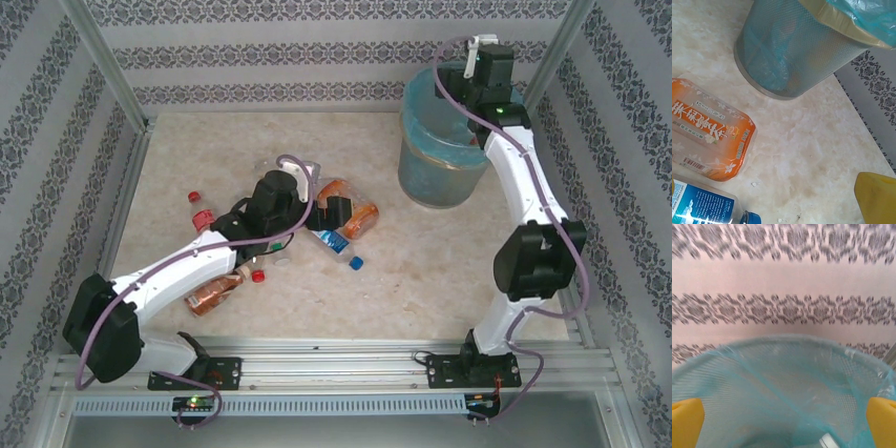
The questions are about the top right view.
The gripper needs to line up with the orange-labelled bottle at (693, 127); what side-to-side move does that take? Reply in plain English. About 0.085 meters to the left.
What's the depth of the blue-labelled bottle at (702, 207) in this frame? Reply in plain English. About 0.207 meters from the camera.
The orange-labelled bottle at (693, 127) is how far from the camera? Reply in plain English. The camera is 0.222 meters from the orange-labelled bottle at (693, 127).
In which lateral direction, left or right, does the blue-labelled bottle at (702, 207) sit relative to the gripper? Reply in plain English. That's left.
